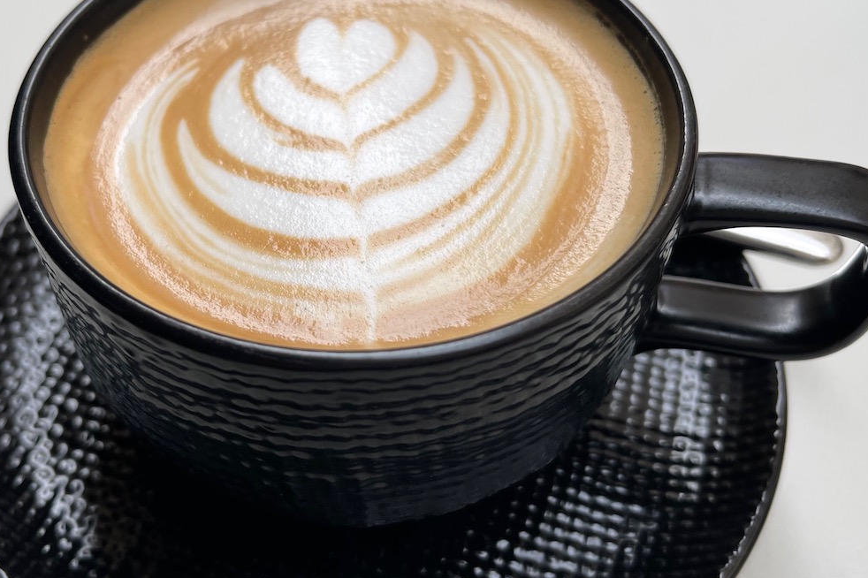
Q1. Which one is more distant from the lens: the espresso drink or the black ceramic mug? Tell me briefly.
A1. The espresso drink, by depth.

